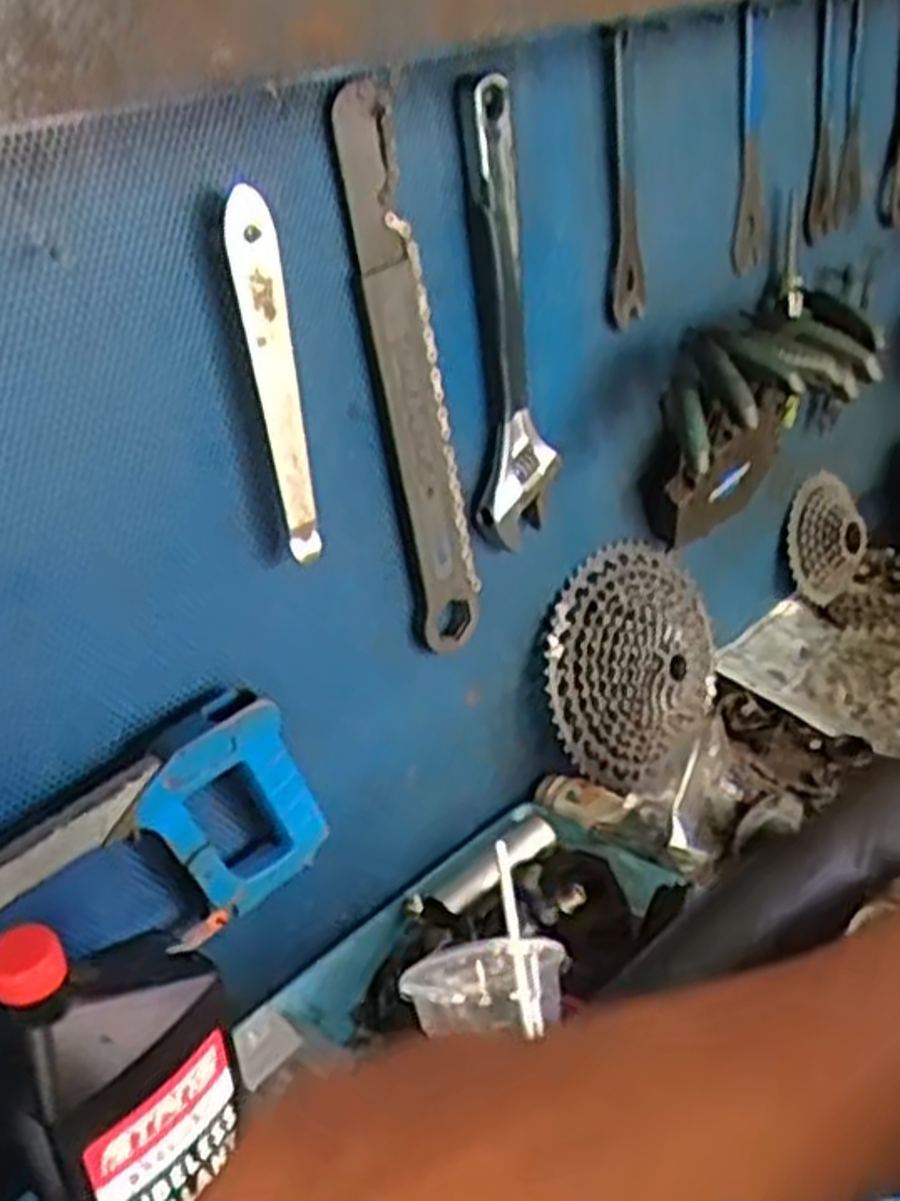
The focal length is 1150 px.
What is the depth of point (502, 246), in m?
0.721
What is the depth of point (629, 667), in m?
0.878
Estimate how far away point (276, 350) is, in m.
0.588
